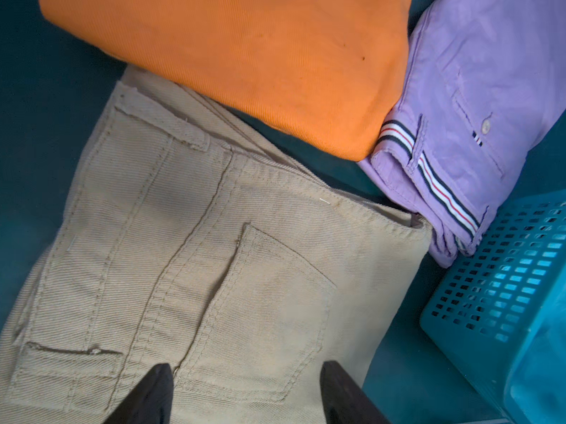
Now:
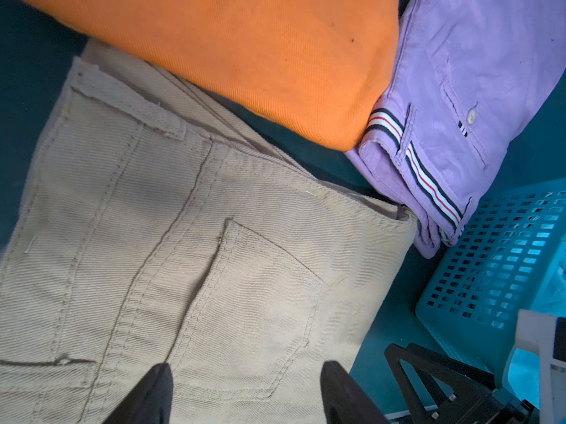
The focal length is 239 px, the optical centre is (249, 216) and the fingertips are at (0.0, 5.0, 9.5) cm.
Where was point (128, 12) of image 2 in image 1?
[163, 42]
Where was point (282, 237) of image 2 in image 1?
[297, 242]
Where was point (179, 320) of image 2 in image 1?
[198, 318]
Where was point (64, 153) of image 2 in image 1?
[105, 163]
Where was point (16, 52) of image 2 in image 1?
[67, 78]
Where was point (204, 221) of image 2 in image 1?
[223, 225]
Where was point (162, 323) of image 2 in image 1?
[182, 320]
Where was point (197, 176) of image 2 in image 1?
[219, 183]
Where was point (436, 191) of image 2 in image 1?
[450, 199]
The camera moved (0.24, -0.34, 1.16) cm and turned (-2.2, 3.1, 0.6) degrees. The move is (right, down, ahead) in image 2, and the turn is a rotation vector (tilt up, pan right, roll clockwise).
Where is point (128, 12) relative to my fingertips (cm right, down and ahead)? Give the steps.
Same point in image 1: (163, 42)
Lens distortion: small, but non-square pixels can throw off triangulation
Depth ≈ 11.7 cm
Right of the camera ≈ -6.0 cm
Down from the camera ≈ -9.4 cm
Offset = (right, down, depth) − fingertips = (-6.0, -9.4, 11.7) − (0.0, 5.0, 9.5) = (-6.0, -14.4, 2.2) cm
Between the fingers? no
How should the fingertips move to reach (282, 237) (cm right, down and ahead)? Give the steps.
Same point in image 1: (297, 242)
Lens distortion: small
Corrected for the turn = (297, 242) rotated by (2.2, -3.1, -0.6) degrees = (284, 232)
Parallax in y = 232 − 237 = -5 px, too small to triangulate
Depth ≈ 18.0 cm
Right of the camera = (x − centre x) × depth ÷ focal length = (282 − 249) × 18.0 ÷ 239 = 2.5 cm
Down from the camera = (y − centre y) × depth ÷ focal length = (237 − 216) × 18.0 ÷ 239 = 1.6 cm
Offset = (right, down, depth) − fingertips = (2.5, 1.6, 18.0) − (0.0, 5.0, 9.5) = (2.5, -3.4, 8.5) cm
Between the fingers? no
